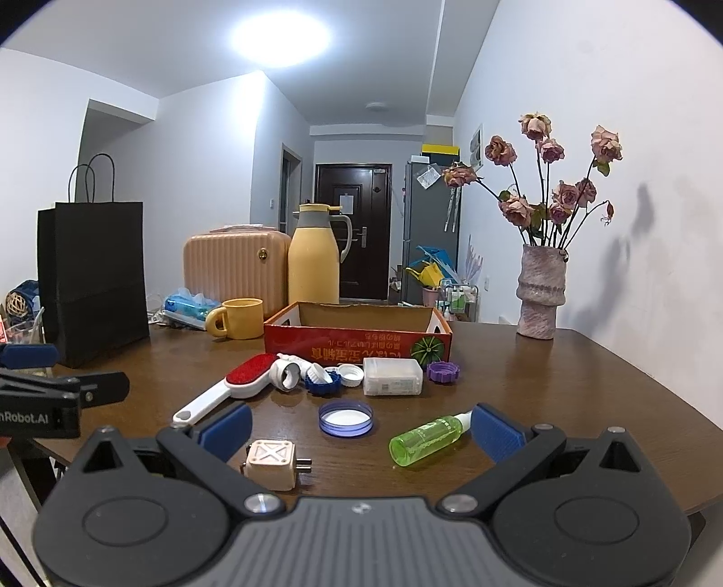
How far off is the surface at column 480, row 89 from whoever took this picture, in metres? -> 1.979 m.
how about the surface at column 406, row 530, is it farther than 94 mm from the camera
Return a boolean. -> False
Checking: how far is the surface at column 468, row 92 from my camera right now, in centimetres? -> 241.2 cm.
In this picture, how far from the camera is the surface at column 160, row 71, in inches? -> 82.5 in.
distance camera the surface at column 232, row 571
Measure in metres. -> 0.037 m.
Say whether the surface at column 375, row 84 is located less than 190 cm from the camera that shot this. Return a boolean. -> False
